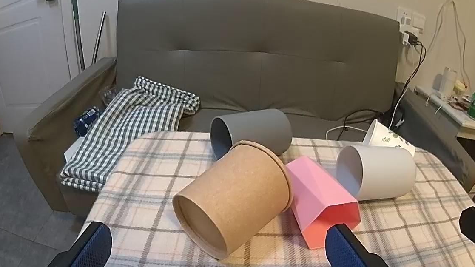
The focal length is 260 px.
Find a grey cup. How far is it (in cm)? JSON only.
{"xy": [268, 127], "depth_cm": 34.5}
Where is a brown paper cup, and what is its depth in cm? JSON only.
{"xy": [244, 190], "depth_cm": 22.1}
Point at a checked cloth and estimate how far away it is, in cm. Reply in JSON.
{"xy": [152, 106], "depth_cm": 87.1}
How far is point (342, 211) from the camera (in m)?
0.223
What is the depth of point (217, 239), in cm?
22.2
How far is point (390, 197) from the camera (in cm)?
28.9
